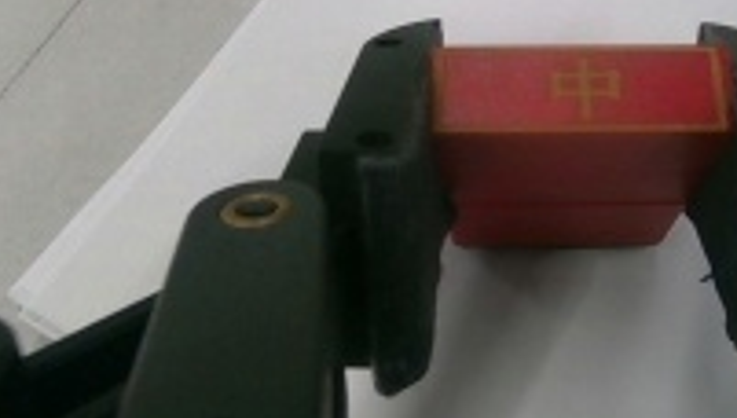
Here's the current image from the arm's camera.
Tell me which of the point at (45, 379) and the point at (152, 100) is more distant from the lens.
point at (152, 100)
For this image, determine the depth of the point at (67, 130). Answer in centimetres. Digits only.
14.0
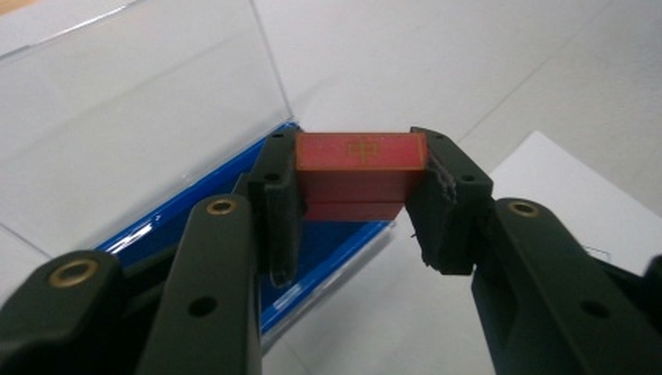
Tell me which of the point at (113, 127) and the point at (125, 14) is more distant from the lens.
point at (125, 14)
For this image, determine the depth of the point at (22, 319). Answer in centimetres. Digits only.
4.9
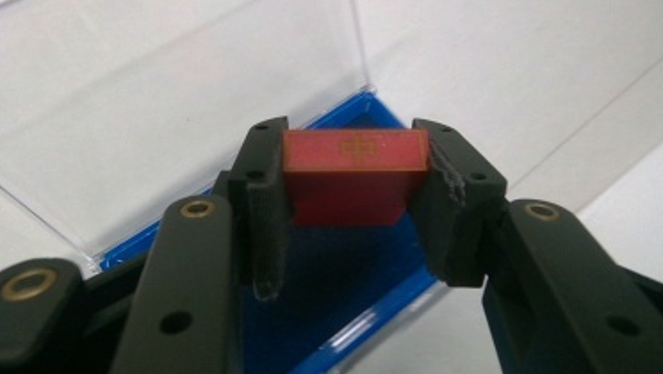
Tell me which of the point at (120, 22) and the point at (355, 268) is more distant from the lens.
point at (120, 22)
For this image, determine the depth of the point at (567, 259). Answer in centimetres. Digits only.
6.6
